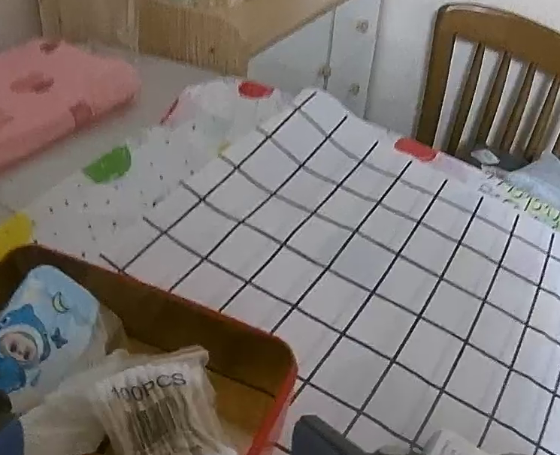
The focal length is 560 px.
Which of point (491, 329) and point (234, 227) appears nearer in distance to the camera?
point (491, 329)

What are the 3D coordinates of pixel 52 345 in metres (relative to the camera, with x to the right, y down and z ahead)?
(-0.109, 0.056, 0.250)

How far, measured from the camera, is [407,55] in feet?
3.808

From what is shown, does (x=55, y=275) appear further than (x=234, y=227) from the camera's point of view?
No

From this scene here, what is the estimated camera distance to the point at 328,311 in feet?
1.252

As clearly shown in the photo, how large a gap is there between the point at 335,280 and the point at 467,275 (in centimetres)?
11.1

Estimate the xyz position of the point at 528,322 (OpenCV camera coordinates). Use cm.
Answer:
(19.4, 6.6, 39.6)

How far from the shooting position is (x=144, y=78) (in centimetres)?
61.7

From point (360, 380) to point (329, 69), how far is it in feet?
2.315

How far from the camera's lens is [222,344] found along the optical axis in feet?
0.984

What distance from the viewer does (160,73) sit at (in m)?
0.628

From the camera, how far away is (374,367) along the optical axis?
0.350 metres

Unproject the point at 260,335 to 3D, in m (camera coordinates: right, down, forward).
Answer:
(-0.009, 0.055, 0.282)

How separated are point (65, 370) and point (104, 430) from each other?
4.4 cm

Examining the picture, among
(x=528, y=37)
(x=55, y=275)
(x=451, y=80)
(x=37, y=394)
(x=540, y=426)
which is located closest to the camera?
(x=37, y=394)

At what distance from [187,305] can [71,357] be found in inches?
2.67

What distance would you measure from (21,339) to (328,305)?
214 mm

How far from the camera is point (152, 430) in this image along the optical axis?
0.689 feet

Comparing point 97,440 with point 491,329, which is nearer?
point 97,440

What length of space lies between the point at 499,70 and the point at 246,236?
83.5 centimetres

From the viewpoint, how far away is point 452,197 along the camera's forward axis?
19.63 inches

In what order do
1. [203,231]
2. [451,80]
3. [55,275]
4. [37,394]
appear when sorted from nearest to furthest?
[37,394], [55,275], [203,231], [451,80]

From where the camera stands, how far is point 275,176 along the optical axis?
485 millimetres
